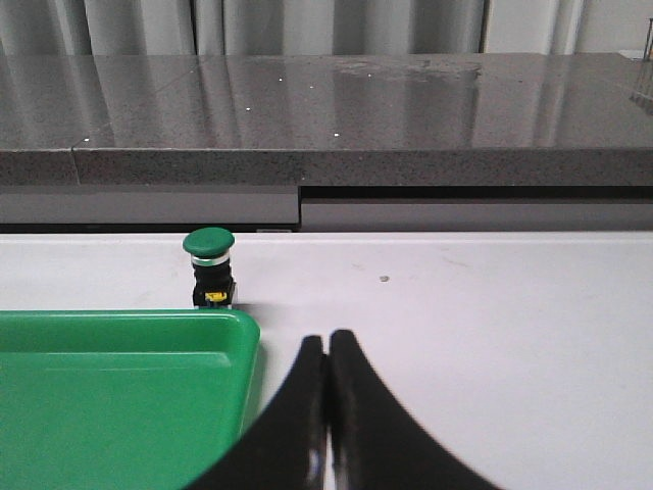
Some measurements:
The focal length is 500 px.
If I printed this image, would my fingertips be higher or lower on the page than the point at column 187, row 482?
In the image, the fingertips appear higher than the point at column 187, row 482.

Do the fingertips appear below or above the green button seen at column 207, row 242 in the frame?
In the frame, the fingertips are below the green button seen at column 207, row 242.

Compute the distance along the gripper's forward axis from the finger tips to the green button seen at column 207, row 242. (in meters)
Approx. 0.256 meters.

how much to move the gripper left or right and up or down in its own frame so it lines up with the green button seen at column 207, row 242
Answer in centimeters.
It's 9.3 centimeters left and 6.9 centimeters down in the gripper's frame.

